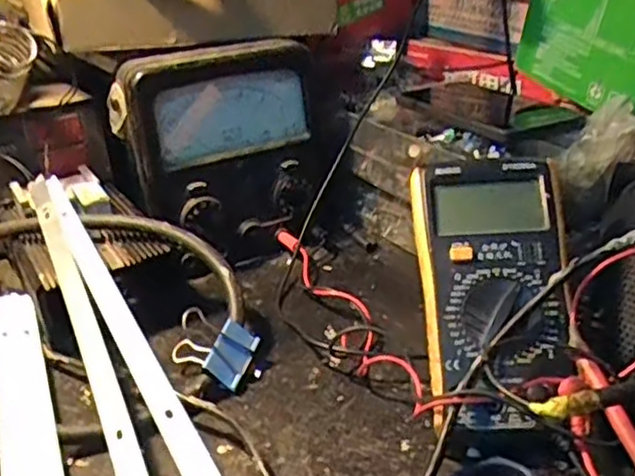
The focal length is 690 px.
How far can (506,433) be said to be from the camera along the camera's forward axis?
36.2 cm

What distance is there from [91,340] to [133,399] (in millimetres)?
58

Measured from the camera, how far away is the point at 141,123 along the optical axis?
0.54m

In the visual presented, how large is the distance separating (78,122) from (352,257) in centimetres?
28.8

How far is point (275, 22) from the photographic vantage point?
0.63 meters

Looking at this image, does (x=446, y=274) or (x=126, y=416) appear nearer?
(x=126, y=416)

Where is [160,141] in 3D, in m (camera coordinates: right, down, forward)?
(-0.127, -0.078, 0.554)

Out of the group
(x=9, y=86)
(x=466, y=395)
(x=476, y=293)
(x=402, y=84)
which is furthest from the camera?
(x=402, y=84)

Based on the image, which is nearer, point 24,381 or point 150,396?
point 150,396

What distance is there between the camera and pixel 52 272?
47.9cm

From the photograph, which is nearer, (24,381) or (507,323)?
(507,323)

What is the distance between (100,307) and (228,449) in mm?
123

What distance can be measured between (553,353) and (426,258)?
0.09m

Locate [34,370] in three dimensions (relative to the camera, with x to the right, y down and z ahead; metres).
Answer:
(-0.181, 0.085, 0.441)

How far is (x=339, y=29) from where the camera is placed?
65.8 cm

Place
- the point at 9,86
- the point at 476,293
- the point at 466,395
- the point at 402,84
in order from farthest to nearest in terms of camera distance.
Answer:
1. the point at 402,84
2. the point at 9,86
3. the point at 476,293
4. the point at 466,395

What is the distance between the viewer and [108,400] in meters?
0.37

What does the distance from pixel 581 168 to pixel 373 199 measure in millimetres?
204

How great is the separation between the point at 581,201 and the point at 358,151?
0.20 meters

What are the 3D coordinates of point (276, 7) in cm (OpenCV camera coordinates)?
(-3.6, -20.7, 61.8)

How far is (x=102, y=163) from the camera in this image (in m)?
0.67

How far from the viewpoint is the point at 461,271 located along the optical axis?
0.39 m

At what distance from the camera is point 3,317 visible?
496mm
